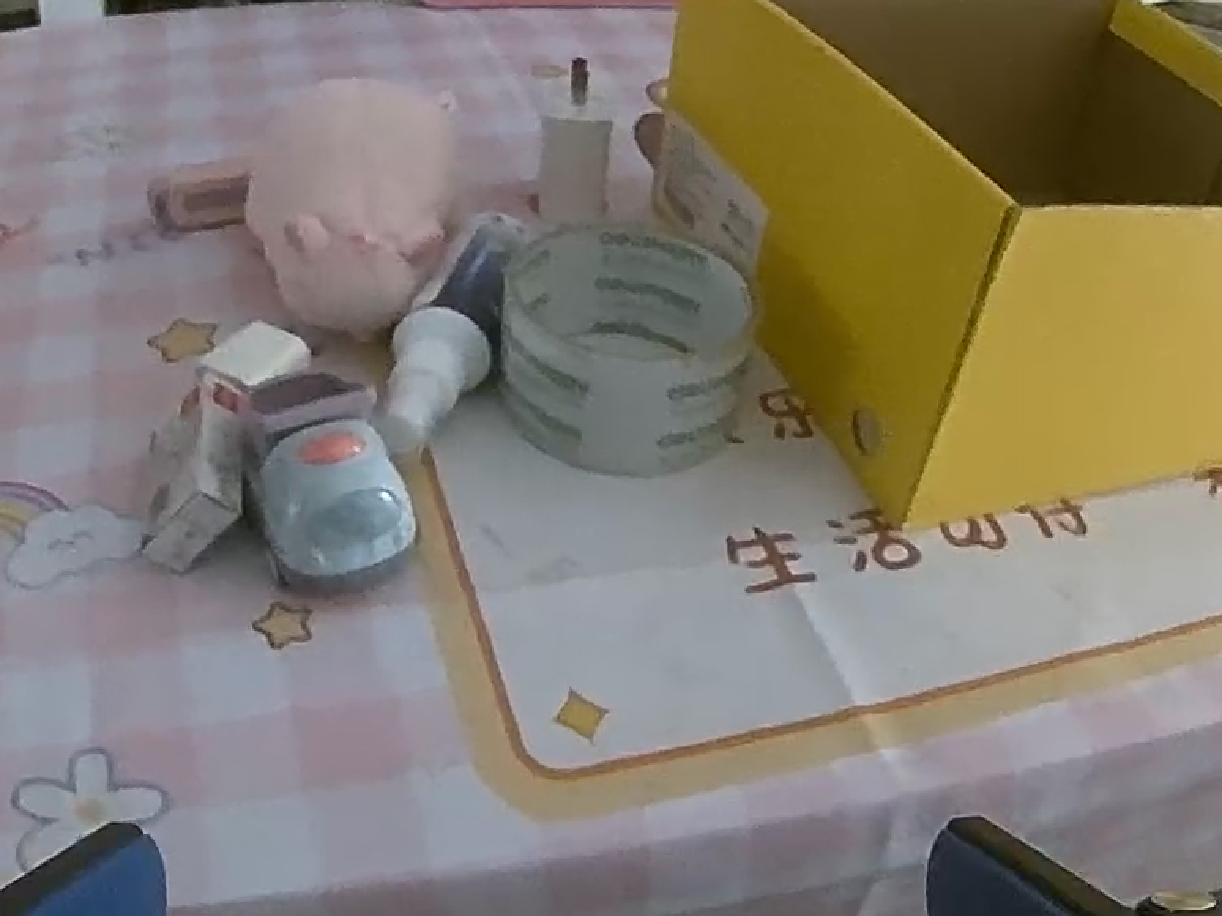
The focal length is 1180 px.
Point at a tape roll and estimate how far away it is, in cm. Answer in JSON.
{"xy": [620, 301], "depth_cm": 41.3}
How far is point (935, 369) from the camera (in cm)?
32.8
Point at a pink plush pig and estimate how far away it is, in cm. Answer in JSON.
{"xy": [357, 167], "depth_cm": 37.8}
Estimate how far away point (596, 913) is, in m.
0.284
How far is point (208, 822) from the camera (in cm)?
27.1
